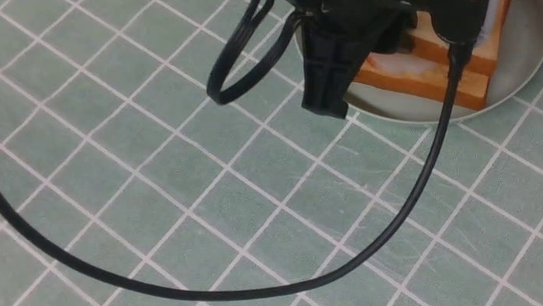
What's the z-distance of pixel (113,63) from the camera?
57.2 centimeters
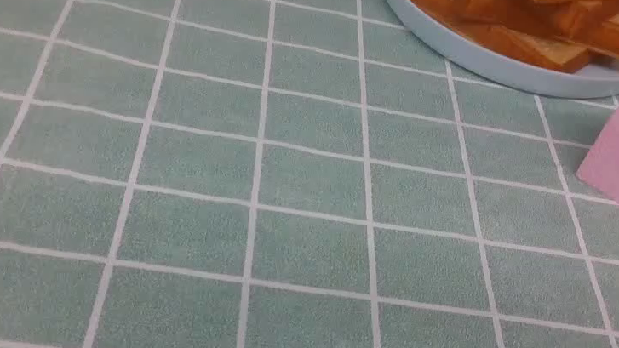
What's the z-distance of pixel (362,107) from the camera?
35.8 centimeters
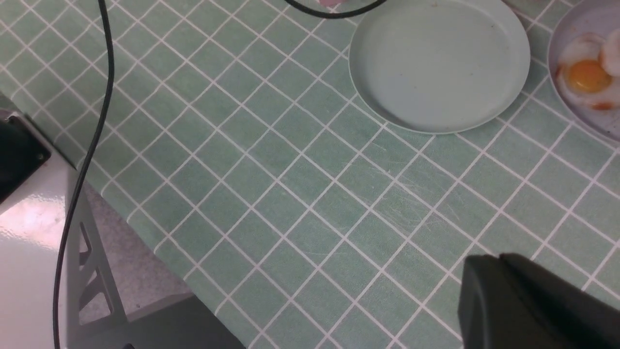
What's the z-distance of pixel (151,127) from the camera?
54.3 centimeters
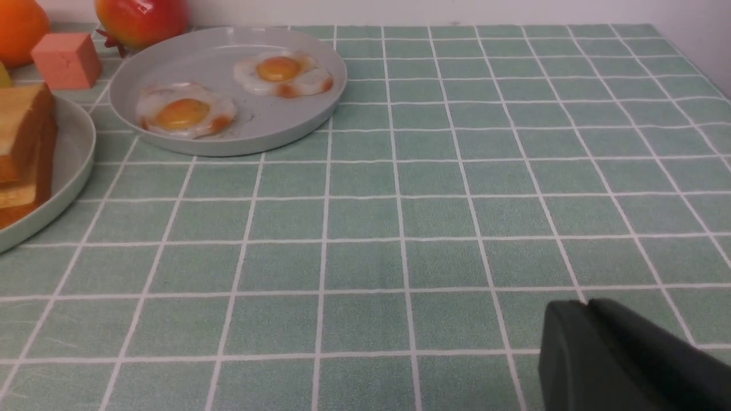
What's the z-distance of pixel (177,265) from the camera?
30.3 centimeters
